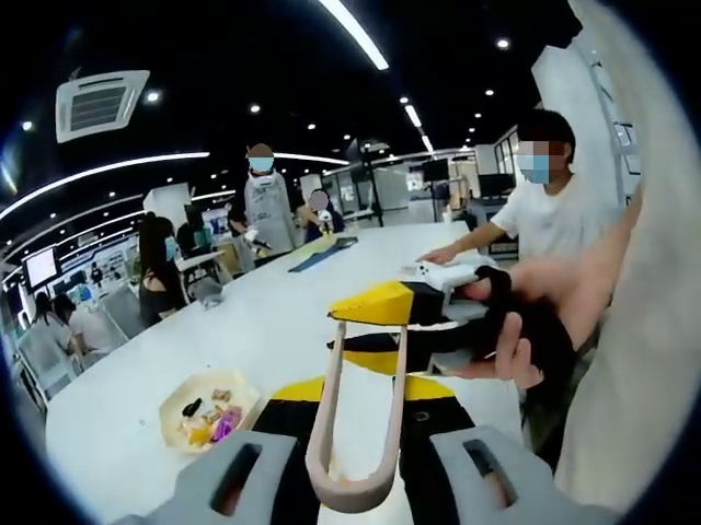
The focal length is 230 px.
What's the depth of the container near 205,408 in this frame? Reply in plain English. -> 0.29 m, roughly.
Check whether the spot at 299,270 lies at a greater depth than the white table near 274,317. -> Yes
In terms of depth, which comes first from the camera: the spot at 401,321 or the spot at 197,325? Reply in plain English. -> It's the spot at 401,321.
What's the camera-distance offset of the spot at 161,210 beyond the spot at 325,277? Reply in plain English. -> The gap is 2.79 m.
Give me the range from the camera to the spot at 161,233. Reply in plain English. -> It's 0.80 m away.
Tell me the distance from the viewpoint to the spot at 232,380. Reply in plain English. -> Looks like 0.36 m.
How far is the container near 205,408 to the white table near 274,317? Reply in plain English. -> Best guess: 0.36 m.
